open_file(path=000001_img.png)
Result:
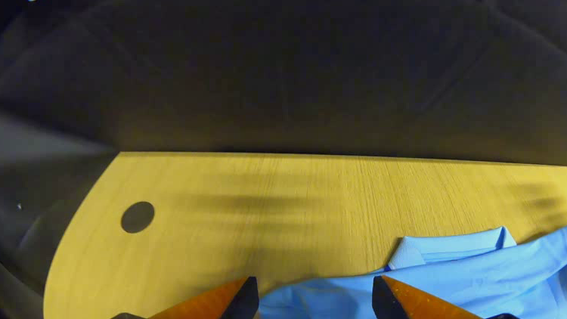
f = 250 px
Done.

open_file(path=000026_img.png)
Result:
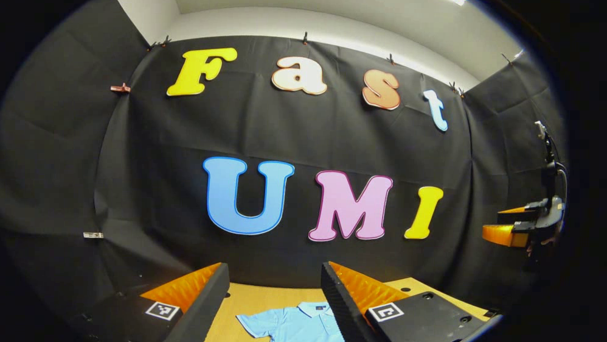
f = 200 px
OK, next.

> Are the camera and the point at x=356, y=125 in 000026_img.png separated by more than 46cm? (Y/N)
Y.
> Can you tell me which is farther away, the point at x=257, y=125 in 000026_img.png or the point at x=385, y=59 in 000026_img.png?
point at x=385, y=59 in 000026_img.png
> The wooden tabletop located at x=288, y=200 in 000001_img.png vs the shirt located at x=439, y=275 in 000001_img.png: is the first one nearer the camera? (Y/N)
N.
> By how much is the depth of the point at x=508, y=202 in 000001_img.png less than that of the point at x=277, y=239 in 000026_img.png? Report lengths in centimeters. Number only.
47.0
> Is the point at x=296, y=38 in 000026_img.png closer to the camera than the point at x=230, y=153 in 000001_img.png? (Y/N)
N.
